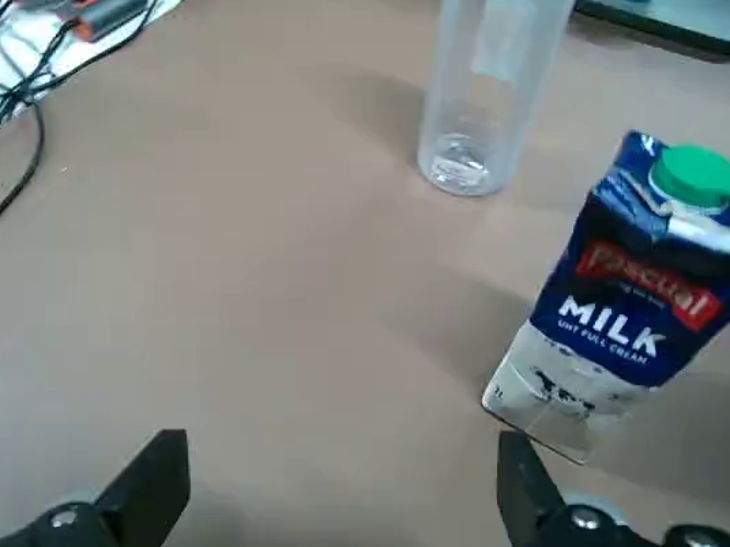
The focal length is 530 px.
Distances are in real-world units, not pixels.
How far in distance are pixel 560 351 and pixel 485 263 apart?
0.17 meters

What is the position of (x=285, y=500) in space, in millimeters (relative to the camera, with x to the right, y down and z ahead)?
(-47, 133, 310)

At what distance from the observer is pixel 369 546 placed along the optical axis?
298 millimetres

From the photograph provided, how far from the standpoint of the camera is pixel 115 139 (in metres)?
0.49

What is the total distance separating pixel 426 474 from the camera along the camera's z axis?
32.3 centimetres

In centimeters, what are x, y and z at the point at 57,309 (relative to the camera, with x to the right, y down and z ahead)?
(-22.0, 2.6, 38.0)

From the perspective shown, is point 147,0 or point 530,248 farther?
point 147,0

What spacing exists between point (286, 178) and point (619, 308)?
318 mm

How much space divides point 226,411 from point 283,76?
0.37 metres

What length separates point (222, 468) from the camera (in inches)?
12.57

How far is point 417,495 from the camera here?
1.034 ft

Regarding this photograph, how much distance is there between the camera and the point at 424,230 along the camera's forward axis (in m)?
0.44

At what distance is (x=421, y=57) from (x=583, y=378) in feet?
1.48

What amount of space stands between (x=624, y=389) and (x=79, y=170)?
45.4cm

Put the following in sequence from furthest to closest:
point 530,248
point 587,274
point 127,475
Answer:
point 530,248, point 587,274, point 127,475

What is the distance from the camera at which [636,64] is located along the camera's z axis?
2.006ft

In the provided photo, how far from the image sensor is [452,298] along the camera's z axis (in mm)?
401

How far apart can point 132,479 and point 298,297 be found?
283mm

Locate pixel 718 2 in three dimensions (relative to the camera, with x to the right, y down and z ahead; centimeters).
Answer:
(48.5, -37.3, 70.6)

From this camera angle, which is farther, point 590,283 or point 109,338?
point 109,338

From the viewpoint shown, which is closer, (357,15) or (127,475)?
(127,475)

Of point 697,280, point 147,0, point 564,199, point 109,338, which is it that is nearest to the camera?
point 697,280

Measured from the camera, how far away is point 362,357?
36.8 centimetres
